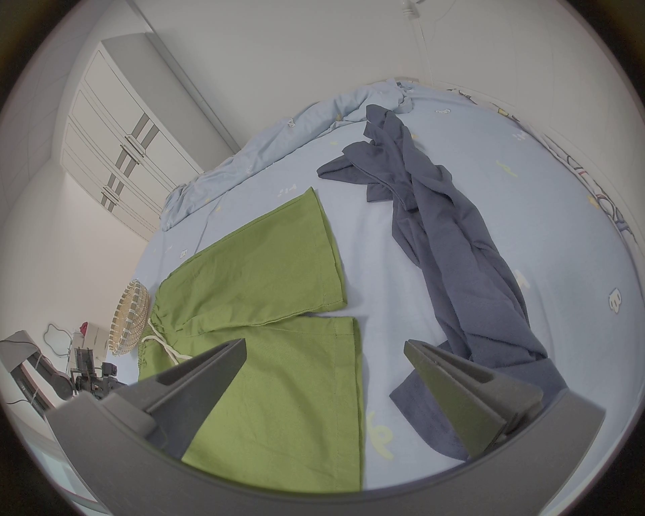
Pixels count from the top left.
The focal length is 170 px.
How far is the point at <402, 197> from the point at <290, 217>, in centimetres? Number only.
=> 19.5
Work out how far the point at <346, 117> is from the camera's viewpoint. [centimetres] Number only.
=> 52.4
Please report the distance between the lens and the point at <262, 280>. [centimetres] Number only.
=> 26.2
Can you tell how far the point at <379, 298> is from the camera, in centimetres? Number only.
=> 18.8
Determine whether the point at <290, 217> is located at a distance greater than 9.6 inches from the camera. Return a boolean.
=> true
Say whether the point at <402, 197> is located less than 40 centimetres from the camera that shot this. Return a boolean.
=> true
